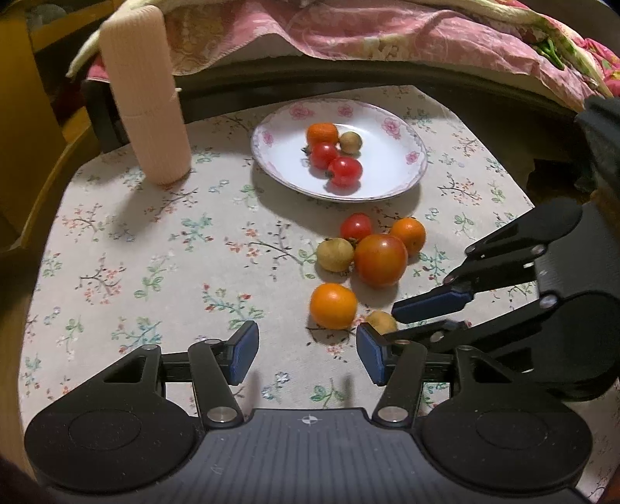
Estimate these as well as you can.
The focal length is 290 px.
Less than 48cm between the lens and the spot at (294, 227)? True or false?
True
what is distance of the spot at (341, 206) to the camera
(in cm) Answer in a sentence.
From the viewpoint of this photo, the spot at (341, 206) is 27.0cm away.
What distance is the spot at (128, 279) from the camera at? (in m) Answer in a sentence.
The distance between the lens and the spot at (128, 279) is 0.218m.
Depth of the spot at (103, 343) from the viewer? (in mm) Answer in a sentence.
The spot at (103, 343) appears at a camera distance of 184mm.
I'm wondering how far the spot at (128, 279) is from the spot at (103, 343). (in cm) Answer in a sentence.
The distance from the spot at (103, 343) to the spot at (128, 279) is 6.2cm.
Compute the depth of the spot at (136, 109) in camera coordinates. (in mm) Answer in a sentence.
The depth of the spot at (136, 109) is 194mm.
